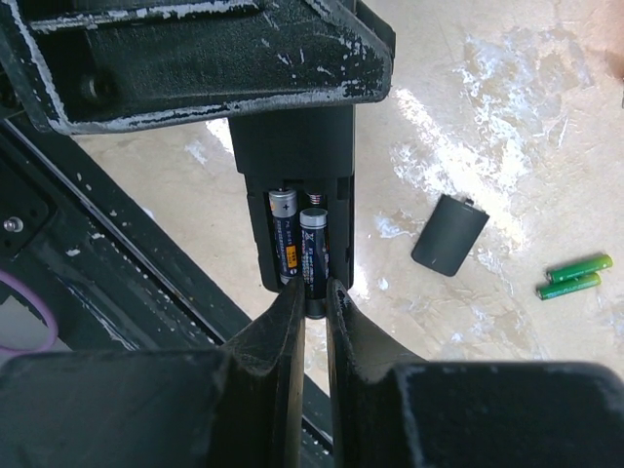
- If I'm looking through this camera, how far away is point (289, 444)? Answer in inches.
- 3.5 in.
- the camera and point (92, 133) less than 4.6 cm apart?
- No.
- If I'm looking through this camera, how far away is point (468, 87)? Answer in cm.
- 26.6 cm.
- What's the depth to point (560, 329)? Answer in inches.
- 12.0 in.
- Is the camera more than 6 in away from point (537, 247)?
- Yes.
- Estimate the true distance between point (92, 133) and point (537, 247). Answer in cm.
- 29.8 cm.
